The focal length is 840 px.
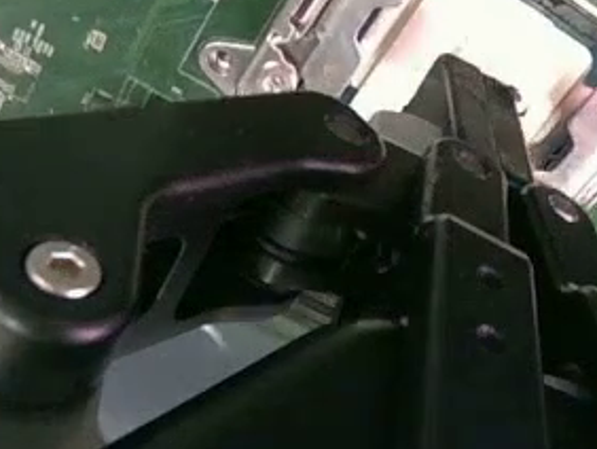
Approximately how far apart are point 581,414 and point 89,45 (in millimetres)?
143

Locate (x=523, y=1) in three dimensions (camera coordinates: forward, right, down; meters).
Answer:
(0.167, 0.047, -0.046)

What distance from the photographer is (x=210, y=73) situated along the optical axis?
0.19 metres

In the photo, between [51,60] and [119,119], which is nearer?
[119,119]

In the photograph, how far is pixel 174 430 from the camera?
70 millimetres

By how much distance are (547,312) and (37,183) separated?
63 mm

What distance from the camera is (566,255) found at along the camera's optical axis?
111 mm

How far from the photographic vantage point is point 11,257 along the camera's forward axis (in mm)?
72

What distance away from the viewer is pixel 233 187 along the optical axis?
9.6cm

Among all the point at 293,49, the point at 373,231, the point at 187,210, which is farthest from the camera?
the point at 293,49

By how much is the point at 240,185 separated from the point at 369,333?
0.89 inches

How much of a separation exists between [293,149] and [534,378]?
41 millimetres

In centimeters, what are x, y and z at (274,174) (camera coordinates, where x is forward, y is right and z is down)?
(9.9, -0.3, -0.6)

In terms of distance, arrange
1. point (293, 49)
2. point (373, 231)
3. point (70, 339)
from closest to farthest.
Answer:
point (70, 339) < point (373, 231) < point (293, 49)

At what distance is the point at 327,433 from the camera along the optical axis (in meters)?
0.07

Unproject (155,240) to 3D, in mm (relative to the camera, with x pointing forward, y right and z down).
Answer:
(90, -15, 1)

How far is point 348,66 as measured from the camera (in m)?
0.18

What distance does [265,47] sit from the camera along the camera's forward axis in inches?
7.16

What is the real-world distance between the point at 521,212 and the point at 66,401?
7.3 cm

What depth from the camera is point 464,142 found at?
125 millimetres

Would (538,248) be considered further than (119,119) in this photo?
Yes

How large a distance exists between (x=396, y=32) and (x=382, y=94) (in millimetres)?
15
